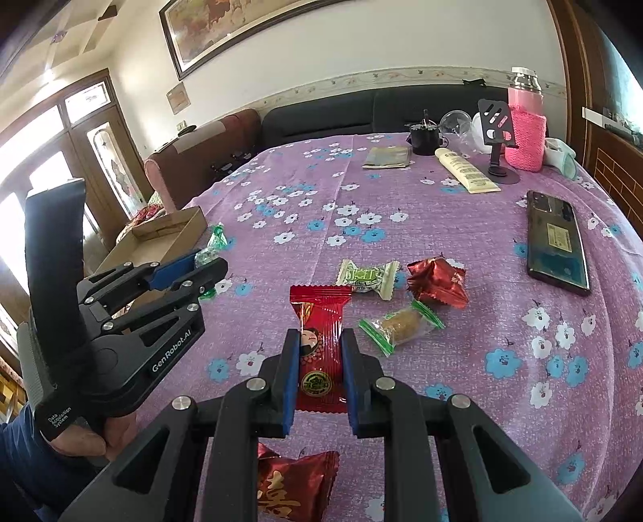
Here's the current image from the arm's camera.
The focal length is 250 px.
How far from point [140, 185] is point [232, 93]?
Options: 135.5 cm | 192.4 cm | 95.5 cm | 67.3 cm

192.4 cm

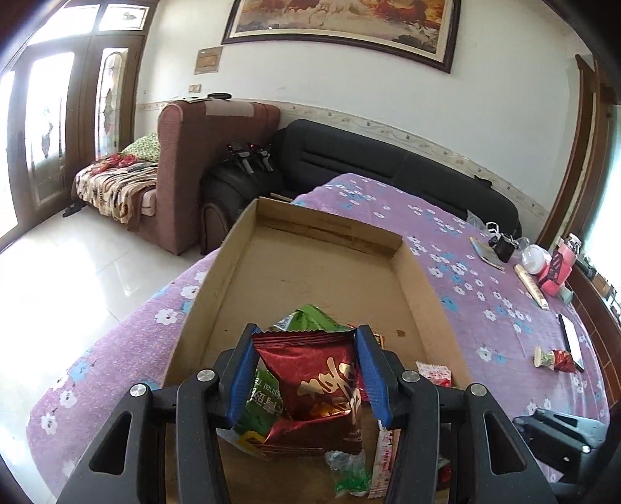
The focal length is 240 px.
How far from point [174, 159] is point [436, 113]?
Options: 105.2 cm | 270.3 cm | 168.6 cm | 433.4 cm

168.6 cm

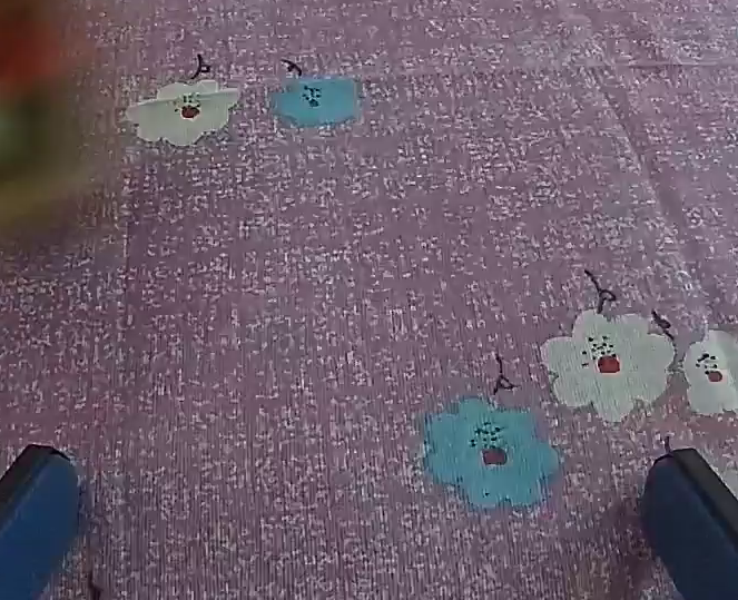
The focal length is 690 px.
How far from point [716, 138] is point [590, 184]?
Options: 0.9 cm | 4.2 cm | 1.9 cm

4.2 cm

